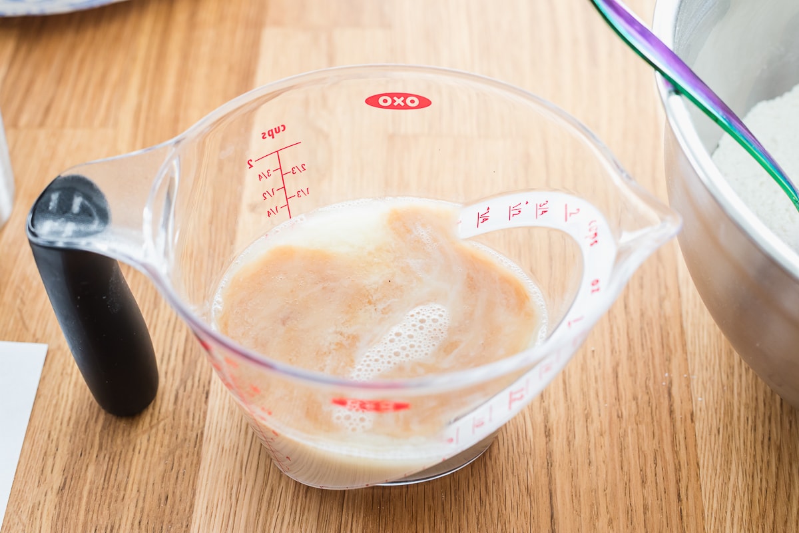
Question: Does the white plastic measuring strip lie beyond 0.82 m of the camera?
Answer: no

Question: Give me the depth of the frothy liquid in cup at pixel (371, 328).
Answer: Roughly 0.368 m from the viewpoint.

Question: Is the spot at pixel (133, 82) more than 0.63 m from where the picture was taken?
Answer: no

